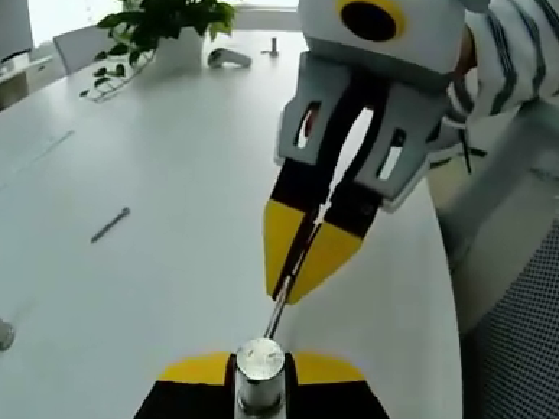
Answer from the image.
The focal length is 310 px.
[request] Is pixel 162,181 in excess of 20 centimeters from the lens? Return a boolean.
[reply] true
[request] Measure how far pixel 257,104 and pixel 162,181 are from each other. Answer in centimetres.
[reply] around 26.9 centimeters
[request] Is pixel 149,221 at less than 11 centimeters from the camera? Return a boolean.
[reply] false
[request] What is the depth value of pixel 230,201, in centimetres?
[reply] around 29.9 centimeters
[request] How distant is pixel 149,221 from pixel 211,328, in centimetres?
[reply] around 13.1 centimeters
